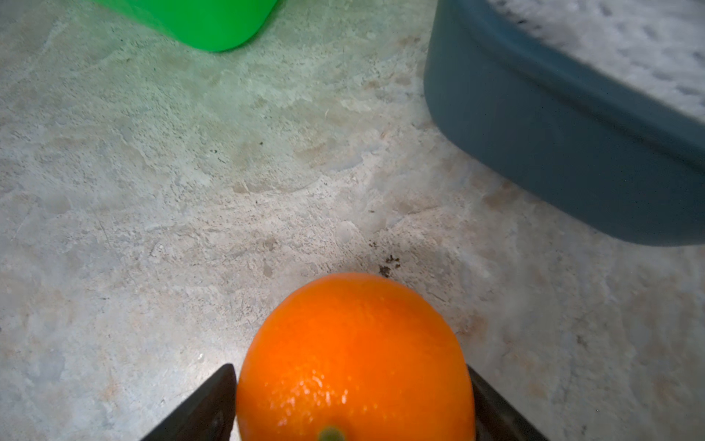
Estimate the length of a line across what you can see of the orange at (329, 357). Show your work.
Physical size ~ 6.6 cm
Endpoints: (245, 357), (463, 357)
Apparent size = 463 - 245 = 218 px
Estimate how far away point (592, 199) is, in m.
0.095
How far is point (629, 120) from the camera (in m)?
0.065
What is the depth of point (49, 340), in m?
0.135
